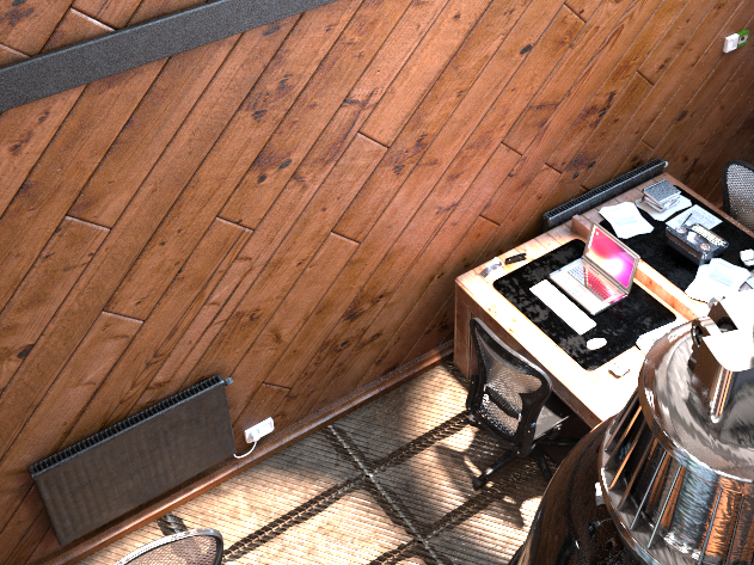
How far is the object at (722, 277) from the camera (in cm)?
615.0
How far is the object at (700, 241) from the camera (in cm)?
634.4
